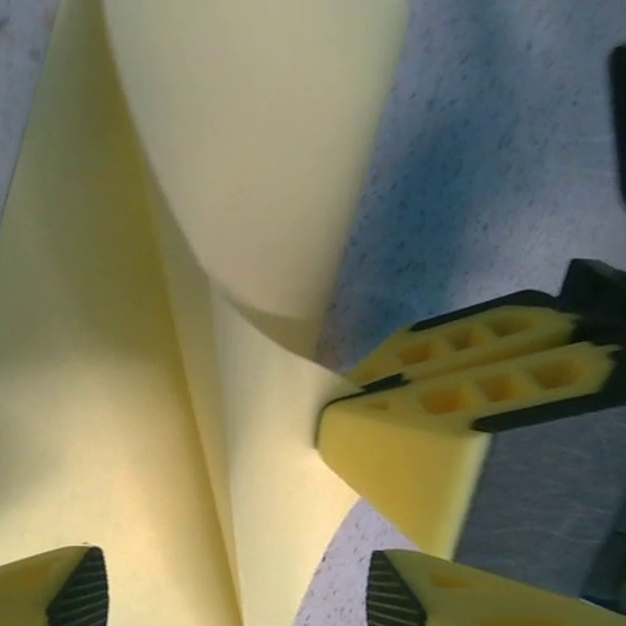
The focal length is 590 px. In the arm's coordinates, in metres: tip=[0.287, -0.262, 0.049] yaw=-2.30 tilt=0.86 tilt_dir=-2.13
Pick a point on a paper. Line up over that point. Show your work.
Paper: pixel (135, 424)
Where the gripper would land: (90, 489)
Error right in the image ≈ 0.012 m
Error up in the image ≈ 0.011 m
Image right, in the arm's axes = (cos(yaw), sin(yaw)) = (cos(-2.30), sin(-2.30)) = (-0.666, -0.746)
Image up, in the arm's axes = (-sin(yaw), cos(yaw)) = (0.746, -0.666)
Move = error right × image right + error up × image up = 0.012 × (-0.666, -0.746) + 0.011 × (0.746, -0.666) = (0.000, -0.016) m
New position = tip + move = (0.287, -0.262) + (0.000, -0.016) = (0.287, -0.278) m
Distance to move = √(0.000² + (-0.016)²) = 0.016 m
Already lined up (within 0.02 m)? 0.016 < 0.02, so yes
